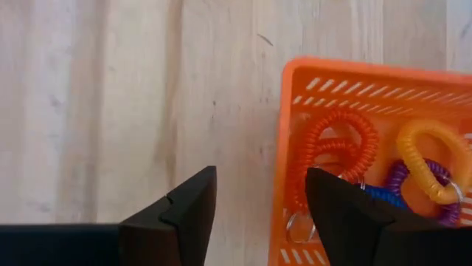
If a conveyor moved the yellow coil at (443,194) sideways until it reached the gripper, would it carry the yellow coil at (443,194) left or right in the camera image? Left.
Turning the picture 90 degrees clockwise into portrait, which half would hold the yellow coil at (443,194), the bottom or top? Bottom.
